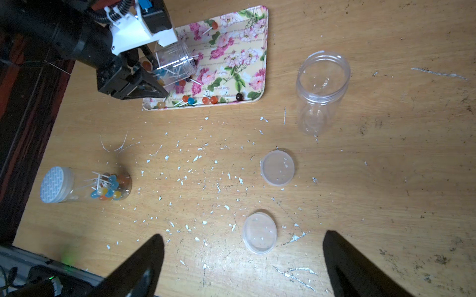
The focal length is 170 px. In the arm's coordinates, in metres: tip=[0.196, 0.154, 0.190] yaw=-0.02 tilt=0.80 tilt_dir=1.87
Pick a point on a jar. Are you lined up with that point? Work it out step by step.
Jar: pixel (324, 71)
Spot straight below the gripper: (278, 215)
Offset right in the image ≈ 0.070 m
Offset up in the image ≈ 0.147 m
Image right, in the arm's axes = (cos(yaw), sin(yaw)) = (cos(-0.02), sin(-0.02)) = (1.000, -0.020)
Image up, in the arm's axes = (-sin(yaw), cos(yaw)) = (0.020, 1.000)
Move = offset right × image right + offset up × image up = 0.070 × (1.000, -0.020) + 0.147 × (0.020, 1.000) = (0.073, 0.146) m
Target = tip + move = (0.196, 0.154) + (0.073, 0.146) = (0.269, 0.300) m
Distance to move = √(0.073² + 0.146²) = 0.163 m
Lined up (within 0.02 m)? 0.163 ≥ 0.02, so no
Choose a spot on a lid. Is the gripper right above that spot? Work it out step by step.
Lid: pixel (276, 164)
Spot straight below the gripper: (278, 215)
Offset right in the image ≈ 0.003 m
Offset up in the image ≈ 0.074 m
Image right, in the arm's axes = (cos(yaw), sin(yaw)) = (cos(-0.02), sin(-0.02)) = (1.000, -0.020)
Image up, in the arm's axes = (-sin(yaw), cos(yaw)) = (0.020, 1.000)
Move = offset right × image right + offset up × image up = 0.003 × (1.000, -0.020) + 0.074 × (0.020, 1.000) = (0.004, 0.074) m
Target = tip + move = (0.196, 0.154) + (0.004, 0.074) = (0.200, 0.228) m
Distance to move = √(0.004² + 0.074²) = 0.074 m
Lined up (within 0.02 m)? 0.074 ≥ 0.02, so no
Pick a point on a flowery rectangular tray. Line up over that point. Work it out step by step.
Flowery rectangular tray: pixel (228, 51)
Spot straight below the gripper: (278, 215)
Offset right in the image ≈ -0.088 m
Offset up in the image ≈ 0.316 m
Image right, in the arm's axes = (cos(yaw), sin(yaw)) = (cos(-0.02), sin(-0.02)) = (1.000, -0.020)
Image up, in the arm's axes = (-sin(yaw), cos(yaw)) = (0.020, 1.000)
Move = offset right × image right + offset up × image up = -0.088 × (1.000, -0.020) + 0.316 × (0.020, 1.000) = (-0.082, 0.318) m
Target = tip + move = (0.196, 0.154) + (-0.082, 0.318) = (0.114, 0.472) m
Distance to move = √((-0.082)² + 0.318²) = 0.328 m
Already lined up (within 0.02 m)? 0.328 ≥ 0.02, so no
